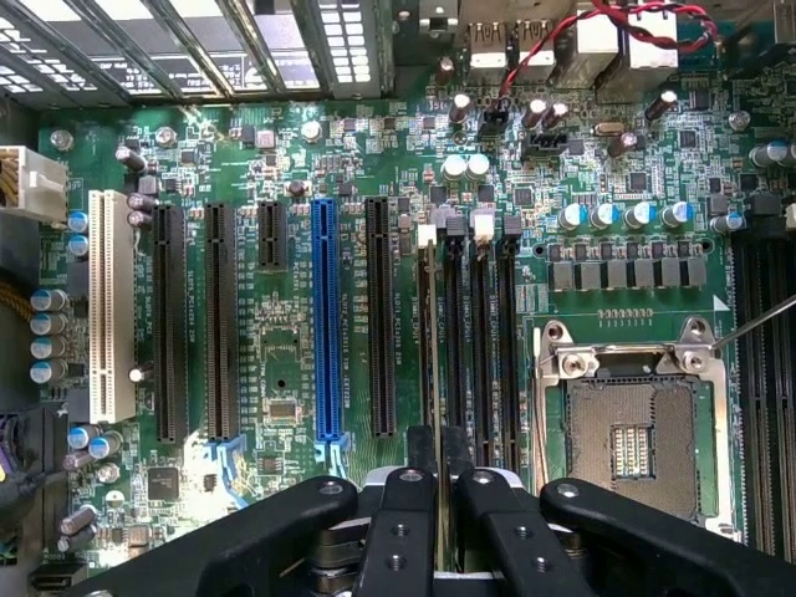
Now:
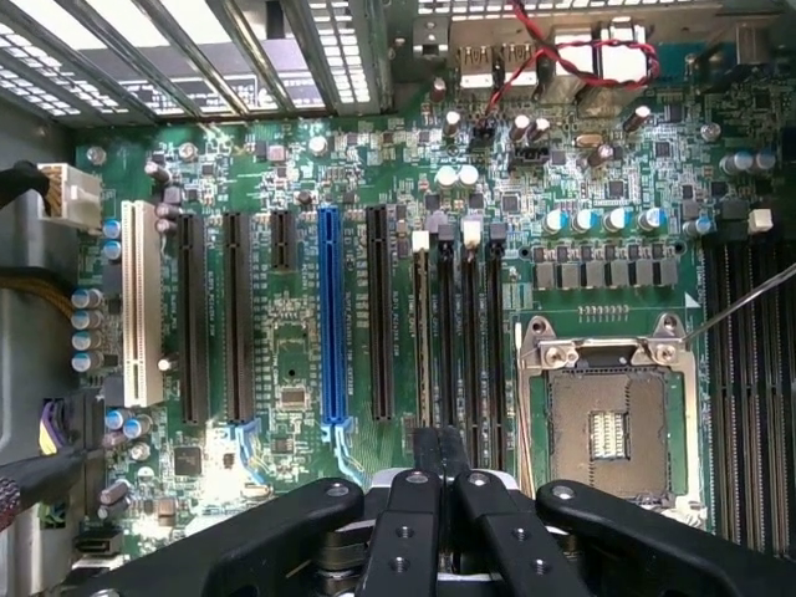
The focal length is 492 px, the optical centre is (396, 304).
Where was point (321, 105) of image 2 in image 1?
[315, 86]
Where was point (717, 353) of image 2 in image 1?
[749, 361]
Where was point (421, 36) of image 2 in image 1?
[428, 8]
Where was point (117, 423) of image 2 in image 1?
[82, 441]
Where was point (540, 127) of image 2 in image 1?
[558, 112]
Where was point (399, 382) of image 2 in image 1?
[402, 394]
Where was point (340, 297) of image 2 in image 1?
[335, 299]
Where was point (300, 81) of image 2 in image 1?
[292, 61]
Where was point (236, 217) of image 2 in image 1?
[220, 209]
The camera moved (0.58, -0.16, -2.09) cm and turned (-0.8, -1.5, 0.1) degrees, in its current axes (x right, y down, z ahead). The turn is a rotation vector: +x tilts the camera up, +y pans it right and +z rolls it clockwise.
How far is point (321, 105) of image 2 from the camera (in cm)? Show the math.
Match in image 1: (315, 86)
Lens distortion: small
With the camera's turn undone = (315, 86) rotated by (0.8, 1.5, -0.1) degrees = (327, 79)
Shift in y = 79 - 105 = -26 px
Pixels from centre = 79 - 304 = -225 px
Depth = (focal length × move down - pixels from centre × move ahead) / shift = (492 × (-0.16) - (-225) × (-2.09)) / (-26) = (-78.72 - 470.25) / (-26) = -548.97 / (-26) = 21.1 cm
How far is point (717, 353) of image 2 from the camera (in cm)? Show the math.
Match in image 1: (749, 361)
Lens distortion: small
With the camera's turn undone = (749, 361) rotated by (0.8, 1.5, -0.1) degrees = (768, 354)
Shift in x = 768 - 717 = 51 px
Pixels from centre = 768 - 396 = 372 px
Depth = (focal length × move right - pixels from centre × move ahead) / shift = (492 × 0.58 - 372 × (-2.09)) / 51 = (285.36 - (-777.48)) / 51 = 1062.84 / 51 = 20.8 cm
